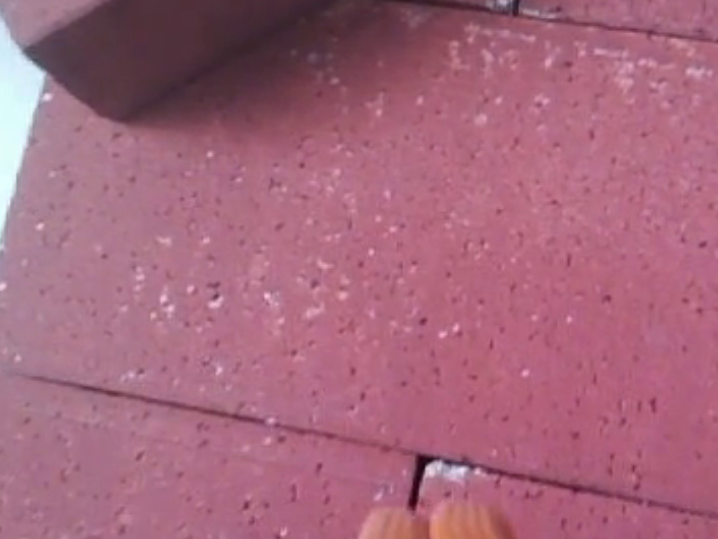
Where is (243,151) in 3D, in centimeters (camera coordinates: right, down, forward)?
(-3.2, -3.2, 28.1)

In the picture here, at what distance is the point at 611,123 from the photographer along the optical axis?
261 mm

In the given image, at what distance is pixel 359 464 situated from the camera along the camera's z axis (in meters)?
0.256

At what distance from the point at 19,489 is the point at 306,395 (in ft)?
0.266

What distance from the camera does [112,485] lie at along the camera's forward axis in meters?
0.269

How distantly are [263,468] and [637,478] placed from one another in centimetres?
9.5

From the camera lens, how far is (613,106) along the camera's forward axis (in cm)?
26.1

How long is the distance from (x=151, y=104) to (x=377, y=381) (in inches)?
4.01

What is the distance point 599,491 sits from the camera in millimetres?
243

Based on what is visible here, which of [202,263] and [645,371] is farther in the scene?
[202,263]

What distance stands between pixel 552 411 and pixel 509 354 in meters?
0.018

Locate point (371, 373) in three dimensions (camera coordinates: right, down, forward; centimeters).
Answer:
(0.3, 2.7, 26.0)

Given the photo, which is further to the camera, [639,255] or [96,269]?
[96,269]

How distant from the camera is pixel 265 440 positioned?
262mm

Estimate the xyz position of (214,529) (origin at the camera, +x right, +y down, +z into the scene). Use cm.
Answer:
(-3.7, 6.7, 26.0)

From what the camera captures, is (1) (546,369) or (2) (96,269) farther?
(2) (96,269)

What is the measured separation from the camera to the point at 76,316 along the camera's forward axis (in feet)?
0.922

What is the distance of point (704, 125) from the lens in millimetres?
255

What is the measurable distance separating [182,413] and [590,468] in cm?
10.8

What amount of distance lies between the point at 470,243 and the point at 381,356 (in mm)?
38

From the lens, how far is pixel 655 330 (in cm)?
24.7
